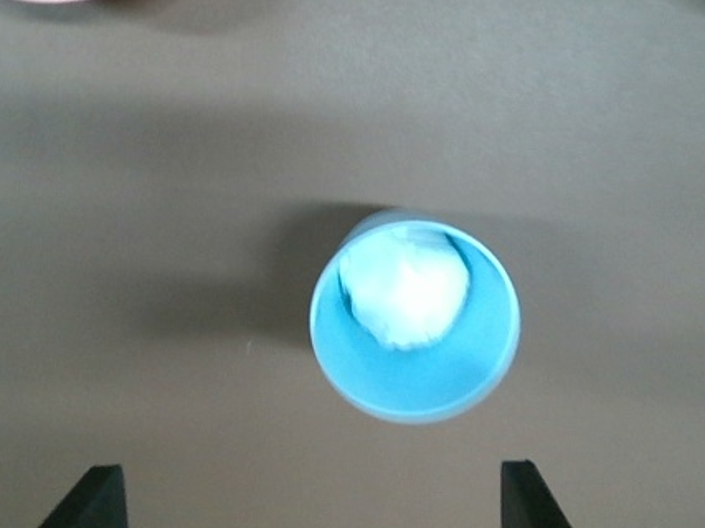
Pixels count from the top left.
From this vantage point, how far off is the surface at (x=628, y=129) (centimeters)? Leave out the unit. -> 28.8
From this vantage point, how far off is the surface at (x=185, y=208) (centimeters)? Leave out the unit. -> 30.0
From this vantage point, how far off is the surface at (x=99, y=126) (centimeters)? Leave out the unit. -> 29.0
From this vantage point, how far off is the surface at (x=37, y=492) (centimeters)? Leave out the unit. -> 34.2
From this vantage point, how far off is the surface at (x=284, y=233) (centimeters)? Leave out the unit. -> 30.3
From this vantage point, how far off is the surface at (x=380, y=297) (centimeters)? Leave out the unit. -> 27.9
